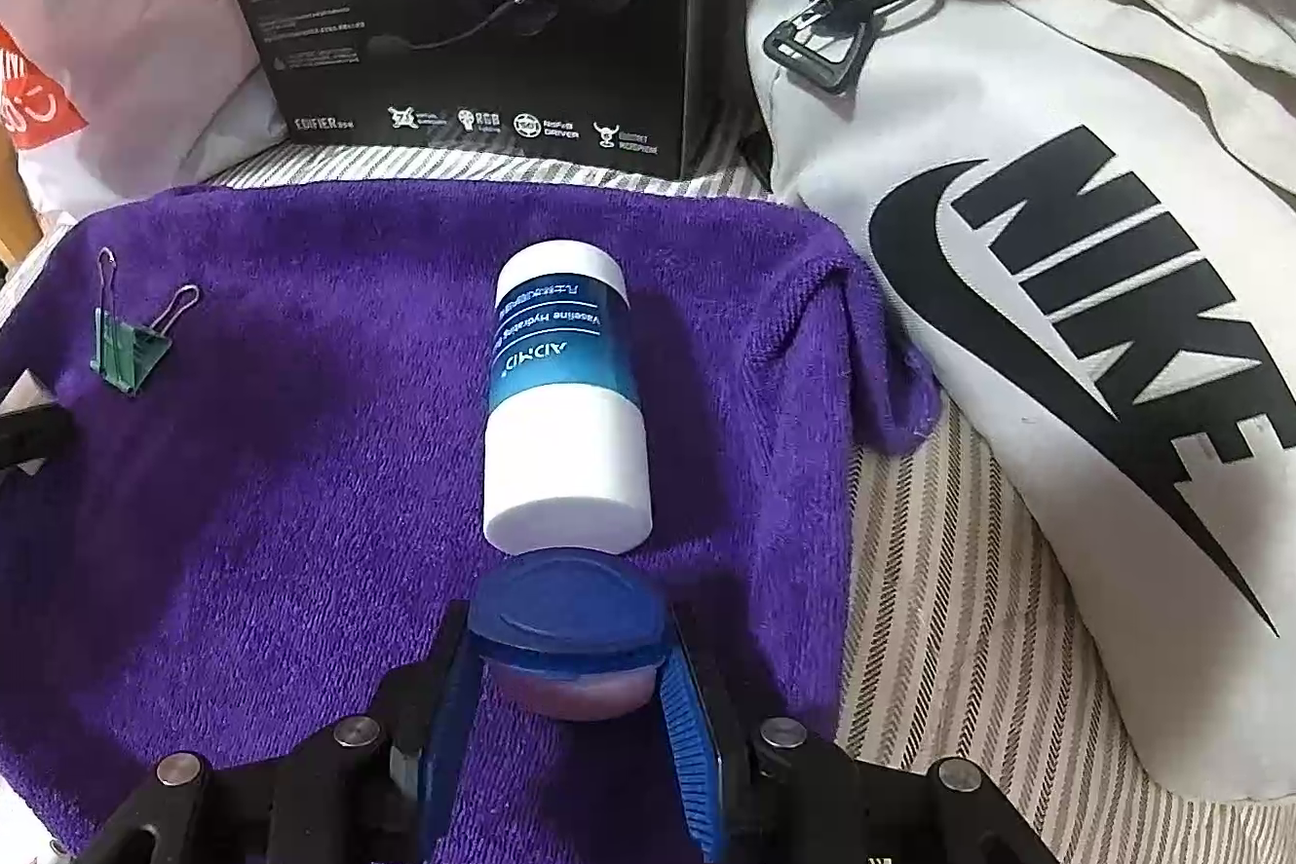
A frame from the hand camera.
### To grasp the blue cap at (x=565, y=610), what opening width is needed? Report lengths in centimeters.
About 3.5 centimeters

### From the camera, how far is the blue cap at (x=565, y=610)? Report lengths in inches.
About 4.0 inches

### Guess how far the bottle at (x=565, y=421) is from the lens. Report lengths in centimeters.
About 11.7 centimeters

